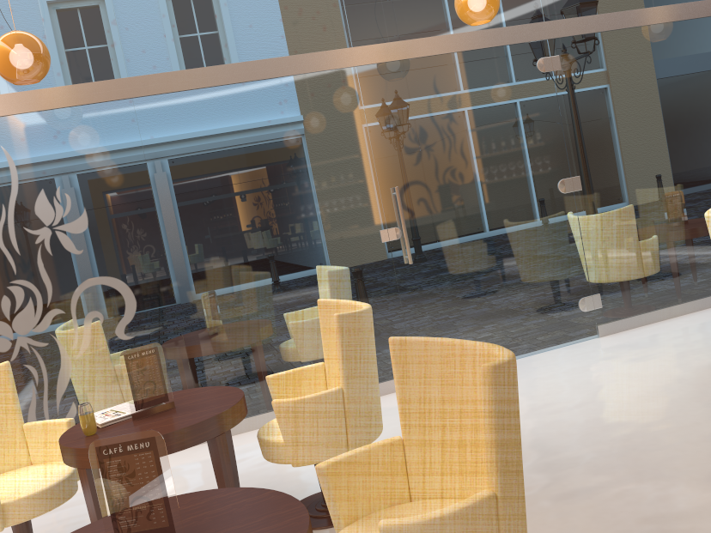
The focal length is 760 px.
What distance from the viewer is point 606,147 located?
6274 millimetres

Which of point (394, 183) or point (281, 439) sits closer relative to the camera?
point (281, 439)

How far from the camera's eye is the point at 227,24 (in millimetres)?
5476

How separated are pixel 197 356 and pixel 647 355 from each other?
3.25m

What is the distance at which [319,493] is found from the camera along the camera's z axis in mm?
4101

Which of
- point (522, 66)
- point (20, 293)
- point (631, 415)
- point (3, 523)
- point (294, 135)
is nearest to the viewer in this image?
point (3, 523)

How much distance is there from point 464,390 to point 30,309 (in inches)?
147

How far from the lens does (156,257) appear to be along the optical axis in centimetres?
542

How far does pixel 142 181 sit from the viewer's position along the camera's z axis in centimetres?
538

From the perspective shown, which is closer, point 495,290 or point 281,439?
point 281,439

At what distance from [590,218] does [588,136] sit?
68 cm

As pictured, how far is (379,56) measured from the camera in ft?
18.9

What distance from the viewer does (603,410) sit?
4.52 m

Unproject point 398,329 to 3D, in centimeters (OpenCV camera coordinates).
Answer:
(34, 48, 588)

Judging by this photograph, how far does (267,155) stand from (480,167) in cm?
169

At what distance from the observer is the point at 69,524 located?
444 cm

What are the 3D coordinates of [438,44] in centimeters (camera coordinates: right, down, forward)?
(64, -173, 586)

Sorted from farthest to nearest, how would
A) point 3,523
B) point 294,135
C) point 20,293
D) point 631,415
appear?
point 294,135
point 20,293
point 631,415
point 3,523

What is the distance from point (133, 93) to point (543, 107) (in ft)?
10.4

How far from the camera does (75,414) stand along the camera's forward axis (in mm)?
5327

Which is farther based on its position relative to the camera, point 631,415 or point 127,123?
point 127,123

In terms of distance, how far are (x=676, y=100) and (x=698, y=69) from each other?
0.36 metres

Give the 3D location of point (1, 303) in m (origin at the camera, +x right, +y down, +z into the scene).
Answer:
(-2.37, 0.25, 5.19)
